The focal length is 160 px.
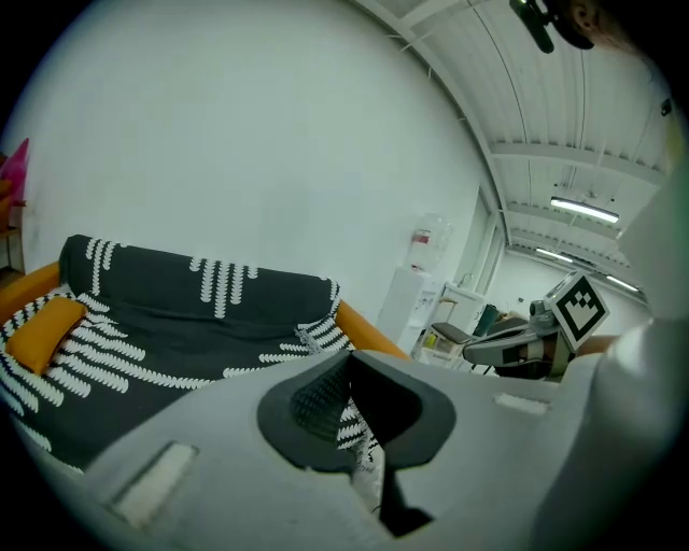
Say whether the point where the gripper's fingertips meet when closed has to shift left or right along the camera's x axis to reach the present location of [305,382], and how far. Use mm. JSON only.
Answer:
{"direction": "left", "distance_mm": 27}

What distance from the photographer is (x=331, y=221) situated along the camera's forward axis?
88.5 centimetres

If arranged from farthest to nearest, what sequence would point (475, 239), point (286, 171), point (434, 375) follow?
point (475, 239), point (286, 171), point (434, 375)

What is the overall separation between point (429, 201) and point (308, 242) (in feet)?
3.675

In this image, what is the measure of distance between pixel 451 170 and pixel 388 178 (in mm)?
978

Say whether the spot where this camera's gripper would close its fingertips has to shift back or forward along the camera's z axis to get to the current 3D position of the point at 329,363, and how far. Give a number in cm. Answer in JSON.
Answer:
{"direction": "back", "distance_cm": 2.4}

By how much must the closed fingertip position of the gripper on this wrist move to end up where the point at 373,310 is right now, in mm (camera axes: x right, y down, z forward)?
(209, 265, 1198)

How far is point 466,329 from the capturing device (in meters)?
1.736

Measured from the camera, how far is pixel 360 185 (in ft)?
2.971

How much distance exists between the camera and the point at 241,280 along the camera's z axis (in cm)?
66.6

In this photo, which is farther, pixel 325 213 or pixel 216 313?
pixel 325 213

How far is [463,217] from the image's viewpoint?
1.753 metres

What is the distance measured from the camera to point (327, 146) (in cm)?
73.3

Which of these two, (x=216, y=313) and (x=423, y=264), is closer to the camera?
(x=216, y=313)

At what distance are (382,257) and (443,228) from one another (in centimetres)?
52.1

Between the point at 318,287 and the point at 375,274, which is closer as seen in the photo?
the point at 318,287

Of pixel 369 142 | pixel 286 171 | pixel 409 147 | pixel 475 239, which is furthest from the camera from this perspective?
pixel 475 239

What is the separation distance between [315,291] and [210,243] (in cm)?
57.3

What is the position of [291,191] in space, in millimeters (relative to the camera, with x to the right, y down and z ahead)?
(-269, -395, 724)

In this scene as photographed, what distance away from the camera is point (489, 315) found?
2.361 meters

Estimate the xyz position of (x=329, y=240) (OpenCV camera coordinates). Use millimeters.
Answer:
(-95, -180, 919)

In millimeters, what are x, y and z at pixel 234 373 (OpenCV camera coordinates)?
(-365, 332, 416)

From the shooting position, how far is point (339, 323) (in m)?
0.886

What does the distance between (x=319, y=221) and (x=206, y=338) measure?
2.495 ft

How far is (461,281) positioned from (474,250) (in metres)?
1.011

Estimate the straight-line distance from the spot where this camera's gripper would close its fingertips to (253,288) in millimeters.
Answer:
734

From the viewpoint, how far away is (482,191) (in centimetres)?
224.1
